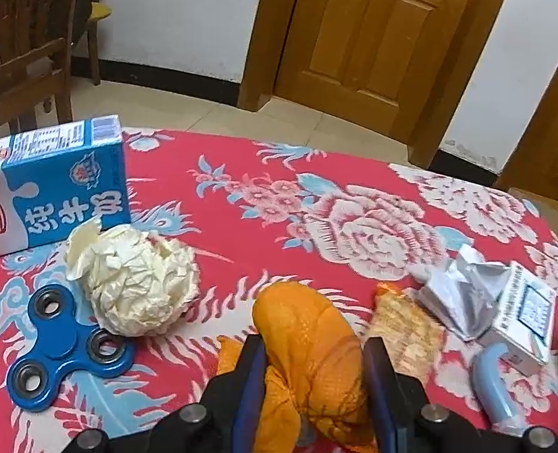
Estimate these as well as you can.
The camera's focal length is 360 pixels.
depth of the blue spinner seen at 65,364
(Unit: m) 0.140 m
distance the milk carton seen at 50,186 and the cream paper ball seen at 138,285
(Unit: m) 0.100 m
Can you estimate how far the blue spinner seen at 65,364 is from pixel 162,278? (Unit: m) 0.069 m
Using depth, how far is pixel 495,27 from pixel 258,134? (Unit: m) 1.150 m
